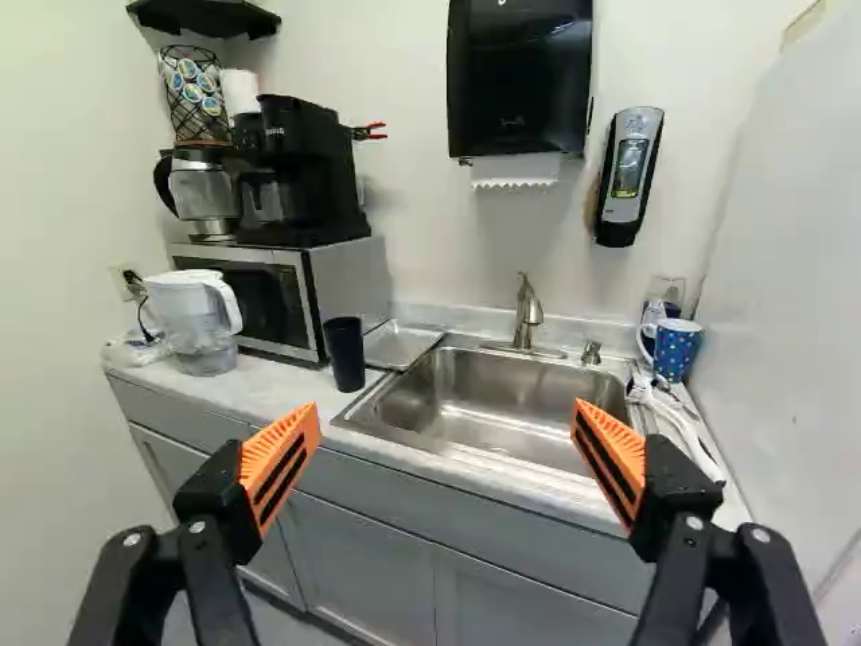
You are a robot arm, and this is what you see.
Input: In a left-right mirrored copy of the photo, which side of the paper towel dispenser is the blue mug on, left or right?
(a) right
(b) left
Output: b
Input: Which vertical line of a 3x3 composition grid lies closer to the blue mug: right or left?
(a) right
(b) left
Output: a
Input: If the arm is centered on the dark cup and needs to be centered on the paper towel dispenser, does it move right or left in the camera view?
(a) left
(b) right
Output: b
